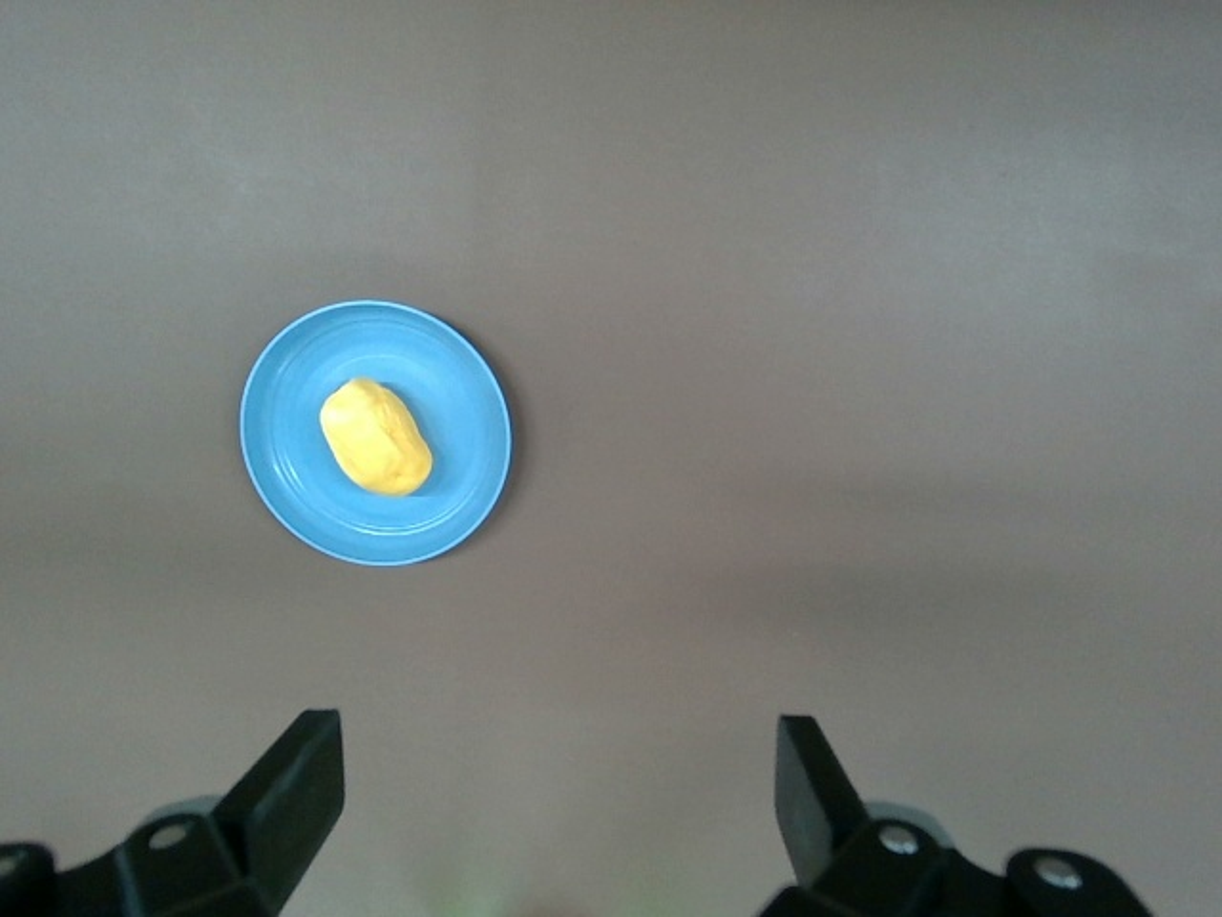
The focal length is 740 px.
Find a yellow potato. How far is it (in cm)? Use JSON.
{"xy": [371, 430], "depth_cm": 51.4}
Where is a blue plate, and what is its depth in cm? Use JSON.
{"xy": [388, 342], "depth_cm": 54.6}
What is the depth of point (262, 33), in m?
0.51
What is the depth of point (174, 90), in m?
0.52
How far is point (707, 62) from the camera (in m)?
0.52
